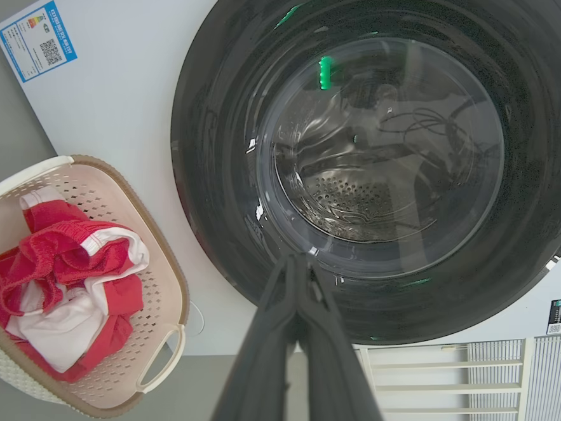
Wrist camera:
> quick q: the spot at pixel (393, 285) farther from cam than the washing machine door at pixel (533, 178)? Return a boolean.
true
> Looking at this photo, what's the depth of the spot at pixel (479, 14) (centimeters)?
24.4 centimeters
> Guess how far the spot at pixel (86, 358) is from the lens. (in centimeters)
38.5 centimeters
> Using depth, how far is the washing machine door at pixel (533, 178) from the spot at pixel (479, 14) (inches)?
6.5 inches
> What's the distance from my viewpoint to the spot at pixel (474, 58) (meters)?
0.268 meters
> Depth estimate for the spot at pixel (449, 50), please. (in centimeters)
27.5 centimeters
